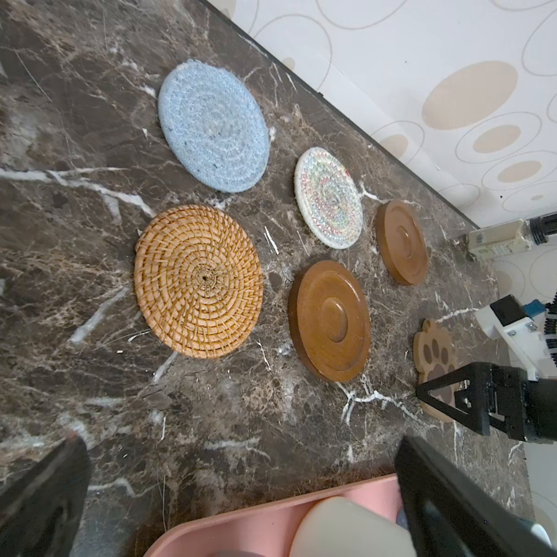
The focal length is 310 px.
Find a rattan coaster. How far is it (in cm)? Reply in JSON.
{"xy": [197, 269], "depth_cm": 22.6}
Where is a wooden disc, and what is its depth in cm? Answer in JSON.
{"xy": [329, 321], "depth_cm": 30.3}
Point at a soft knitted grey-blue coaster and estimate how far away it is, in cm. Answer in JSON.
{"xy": [215, 130], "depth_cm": 25.8}
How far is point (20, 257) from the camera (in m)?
0.169
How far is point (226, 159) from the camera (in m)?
0.260
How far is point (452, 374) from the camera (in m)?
0.351
